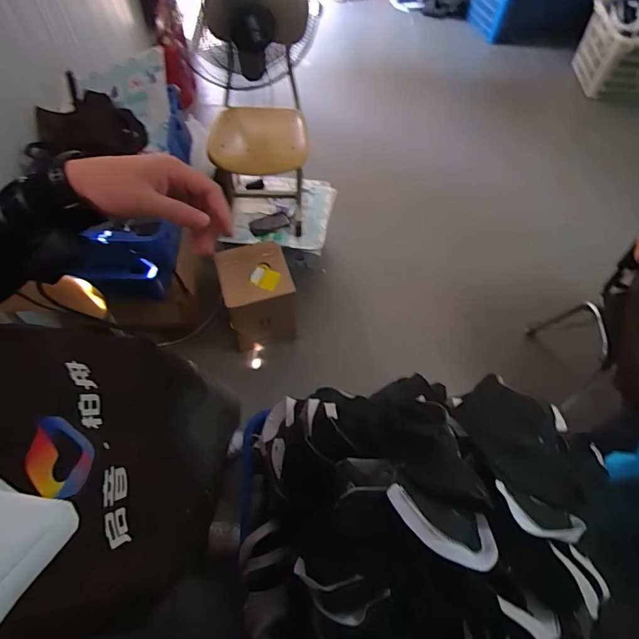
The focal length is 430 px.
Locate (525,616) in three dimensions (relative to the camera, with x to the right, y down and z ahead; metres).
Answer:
(0.318, 0.458, 0.657)

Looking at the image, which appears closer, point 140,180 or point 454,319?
point 140,180

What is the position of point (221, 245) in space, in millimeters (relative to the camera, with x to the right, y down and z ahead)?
(-399, -301, 1737)

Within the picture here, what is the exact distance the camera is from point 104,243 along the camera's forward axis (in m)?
1.10

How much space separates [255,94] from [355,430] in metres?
1.68

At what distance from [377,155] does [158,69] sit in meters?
1.27

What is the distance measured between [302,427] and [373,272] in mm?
1239

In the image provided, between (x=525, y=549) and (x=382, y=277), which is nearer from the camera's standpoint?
(x=525, y=549)

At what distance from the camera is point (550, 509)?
713 mm

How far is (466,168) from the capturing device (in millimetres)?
2269

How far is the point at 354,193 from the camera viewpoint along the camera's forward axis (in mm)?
2257

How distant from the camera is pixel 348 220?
2.21 m

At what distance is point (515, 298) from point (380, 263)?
2.188 feet

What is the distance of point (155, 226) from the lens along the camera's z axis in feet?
3.84

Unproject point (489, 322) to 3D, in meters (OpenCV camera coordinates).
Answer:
(0.808, 0.016, 2.024)

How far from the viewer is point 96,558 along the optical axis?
0.38 m

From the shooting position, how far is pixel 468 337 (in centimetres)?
205.0

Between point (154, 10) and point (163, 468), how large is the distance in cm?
251.0

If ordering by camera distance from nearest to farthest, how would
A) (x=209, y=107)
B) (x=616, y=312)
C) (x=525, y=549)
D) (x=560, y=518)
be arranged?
(x=560, y=518) → (x=525, y=549) → (x=616, y=312) → (x=209, y=107)

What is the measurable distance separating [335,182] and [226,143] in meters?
0.85

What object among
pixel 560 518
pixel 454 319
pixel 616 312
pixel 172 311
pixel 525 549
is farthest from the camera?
pixel 454 319

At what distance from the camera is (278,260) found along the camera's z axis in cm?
156.5

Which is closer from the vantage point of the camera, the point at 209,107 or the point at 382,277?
the point at 382,277
